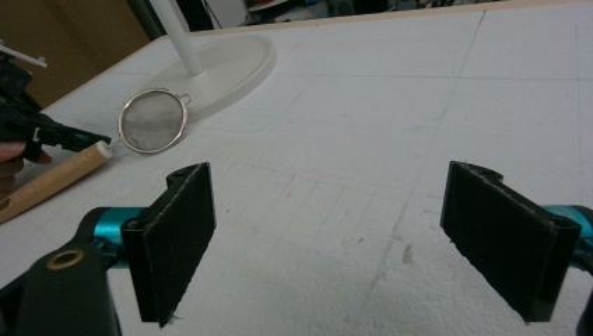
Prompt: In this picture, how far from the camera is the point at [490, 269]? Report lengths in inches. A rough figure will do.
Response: 3 inches.

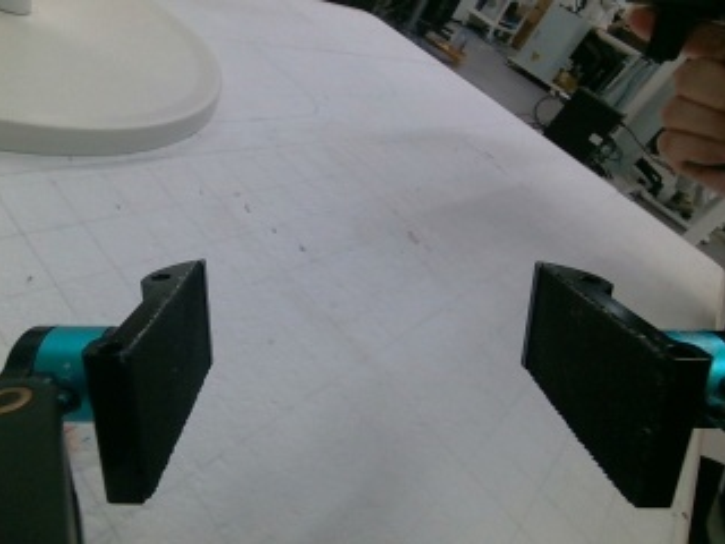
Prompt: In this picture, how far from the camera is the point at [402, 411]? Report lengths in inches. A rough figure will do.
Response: 7 inches.

